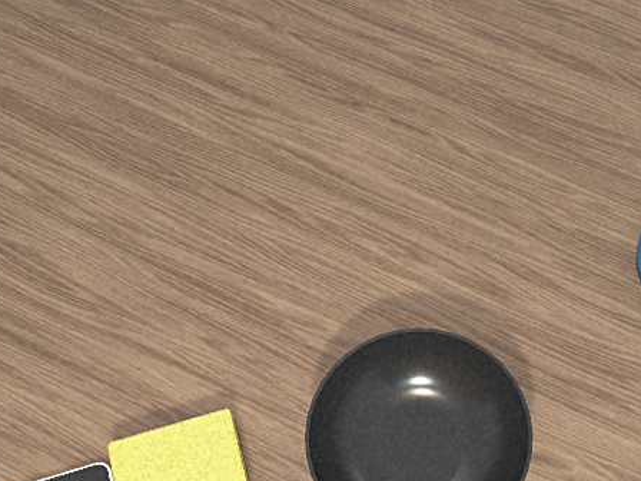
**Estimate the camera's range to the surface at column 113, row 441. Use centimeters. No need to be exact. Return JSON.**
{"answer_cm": 81}

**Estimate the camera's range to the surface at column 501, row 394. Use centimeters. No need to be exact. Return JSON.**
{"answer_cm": 79}

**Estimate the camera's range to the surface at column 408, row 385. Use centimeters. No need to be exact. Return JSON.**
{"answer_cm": 82}

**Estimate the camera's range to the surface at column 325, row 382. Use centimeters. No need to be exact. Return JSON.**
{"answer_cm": 79}

